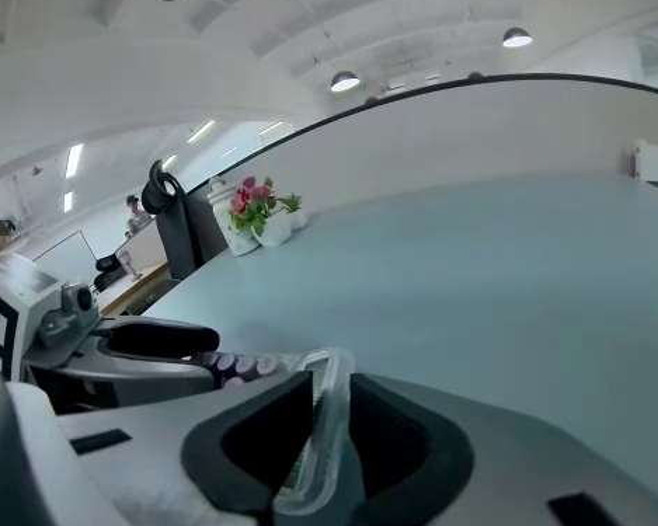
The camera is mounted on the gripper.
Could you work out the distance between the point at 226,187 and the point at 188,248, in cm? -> 38 cm
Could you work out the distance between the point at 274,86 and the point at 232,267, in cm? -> 471 cm
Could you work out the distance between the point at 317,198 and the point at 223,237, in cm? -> 44 cm
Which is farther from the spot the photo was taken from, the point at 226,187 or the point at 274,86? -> the point at 274,86
